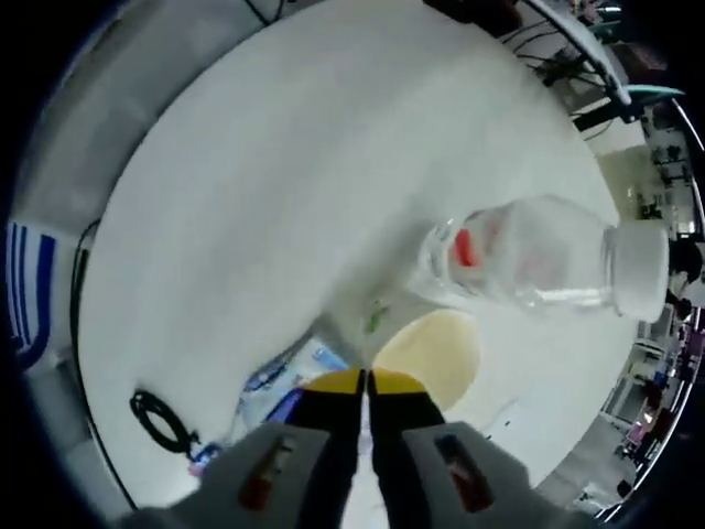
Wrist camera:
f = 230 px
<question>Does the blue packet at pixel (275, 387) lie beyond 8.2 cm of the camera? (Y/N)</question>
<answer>Y.</answer>
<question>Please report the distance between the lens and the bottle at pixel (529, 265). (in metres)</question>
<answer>The depth is 0.072 m.</answer>
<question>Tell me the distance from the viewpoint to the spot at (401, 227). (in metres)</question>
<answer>Looks like 0.188 m.</answer>
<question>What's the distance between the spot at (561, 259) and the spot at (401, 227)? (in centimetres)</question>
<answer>Roughly 13.8 cm.</answer>
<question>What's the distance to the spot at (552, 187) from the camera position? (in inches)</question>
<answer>About 8.3 in.</answer>
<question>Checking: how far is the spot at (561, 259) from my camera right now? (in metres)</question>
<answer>It's roughly 0.060 m from the lens.</answer>
